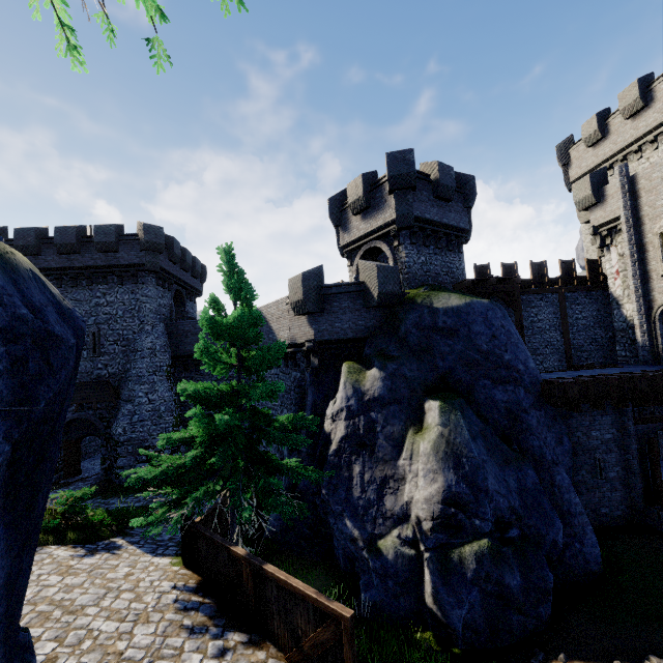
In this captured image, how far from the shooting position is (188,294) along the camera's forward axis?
99.3 feet

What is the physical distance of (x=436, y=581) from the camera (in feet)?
30.2

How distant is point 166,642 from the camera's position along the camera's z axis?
22.8 ft

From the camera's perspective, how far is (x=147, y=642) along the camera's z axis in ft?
22.6

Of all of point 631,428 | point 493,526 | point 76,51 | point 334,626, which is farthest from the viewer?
point 631,428

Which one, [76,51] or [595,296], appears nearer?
[76,51]

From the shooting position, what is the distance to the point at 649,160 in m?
21.3

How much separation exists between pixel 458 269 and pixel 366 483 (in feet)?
43.1

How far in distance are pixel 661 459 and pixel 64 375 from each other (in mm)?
25381

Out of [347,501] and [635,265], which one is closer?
[347,501]

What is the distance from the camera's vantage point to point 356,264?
19641 mm

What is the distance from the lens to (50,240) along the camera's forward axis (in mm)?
22547

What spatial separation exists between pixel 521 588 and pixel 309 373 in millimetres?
10459

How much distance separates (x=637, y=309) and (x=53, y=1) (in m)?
24.6

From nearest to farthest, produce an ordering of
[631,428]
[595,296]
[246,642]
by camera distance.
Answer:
[246,642]
[631,428]
[595,296]

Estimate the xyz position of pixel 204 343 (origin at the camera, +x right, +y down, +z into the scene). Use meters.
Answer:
(-4.05, 0.38, 10.59)

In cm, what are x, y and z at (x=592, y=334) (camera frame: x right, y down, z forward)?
(1659, 16, 2111)

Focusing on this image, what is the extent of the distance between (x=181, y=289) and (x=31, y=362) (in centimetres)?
2965

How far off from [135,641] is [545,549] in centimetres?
1071

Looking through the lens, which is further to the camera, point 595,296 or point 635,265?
point 595,296

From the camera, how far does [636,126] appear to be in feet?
70.8

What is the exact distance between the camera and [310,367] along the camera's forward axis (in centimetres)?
1570

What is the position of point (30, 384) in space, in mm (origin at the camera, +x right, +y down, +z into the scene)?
(-1633, 289, 1799)
